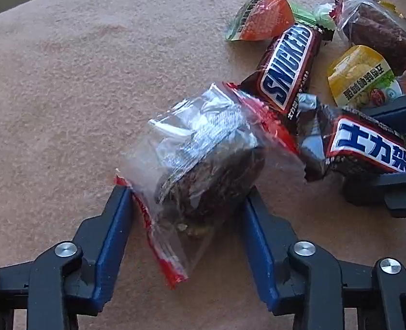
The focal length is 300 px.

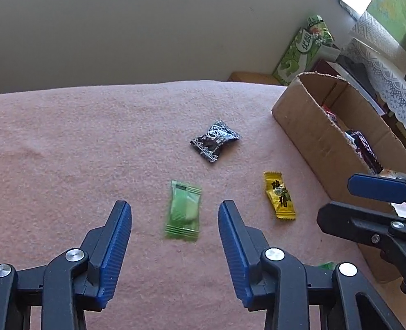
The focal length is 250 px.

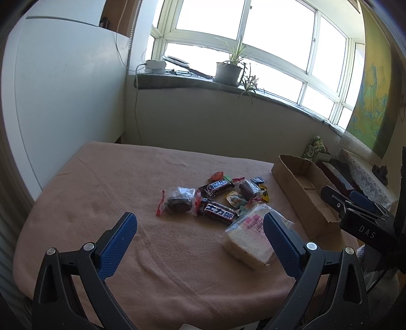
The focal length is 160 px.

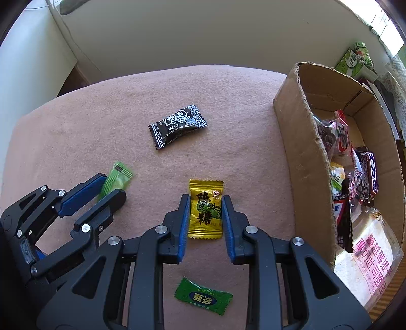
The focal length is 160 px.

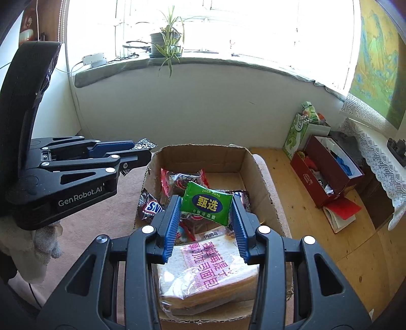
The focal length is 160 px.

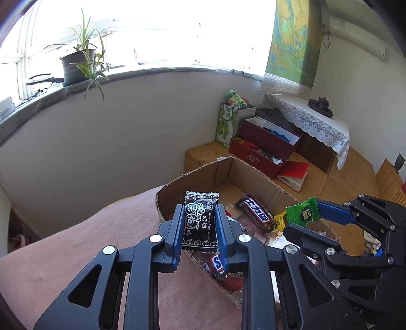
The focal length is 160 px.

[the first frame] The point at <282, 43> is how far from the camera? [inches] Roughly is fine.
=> 6
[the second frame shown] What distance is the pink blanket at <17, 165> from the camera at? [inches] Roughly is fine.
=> 6
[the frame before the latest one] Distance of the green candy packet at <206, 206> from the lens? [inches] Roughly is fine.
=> 4
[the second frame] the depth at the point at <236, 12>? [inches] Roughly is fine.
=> 25
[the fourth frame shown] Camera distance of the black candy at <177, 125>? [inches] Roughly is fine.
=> 5
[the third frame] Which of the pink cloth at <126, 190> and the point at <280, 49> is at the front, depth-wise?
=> pink cloth at <126, 190>
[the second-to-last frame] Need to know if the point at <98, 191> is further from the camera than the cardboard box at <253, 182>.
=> no
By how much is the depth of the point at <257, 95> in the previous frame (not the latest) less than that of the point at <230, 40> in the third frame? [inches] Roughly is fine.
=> 18
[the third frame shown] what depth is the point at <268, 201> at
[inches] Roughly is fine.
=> 13
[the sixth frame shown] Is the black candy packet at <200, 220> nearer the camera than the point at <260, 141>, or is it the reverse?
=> black candy packet at <200, 220>
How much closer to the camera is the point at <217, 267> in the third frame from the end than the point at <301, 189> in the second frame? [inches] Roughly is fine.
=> 6
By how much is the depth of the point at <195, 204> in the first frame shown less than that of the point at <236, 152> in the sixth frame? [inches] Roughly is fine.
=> 29
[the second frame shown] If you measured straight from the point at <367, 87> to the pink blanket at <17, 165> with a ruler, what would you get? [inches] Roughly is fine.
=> 51
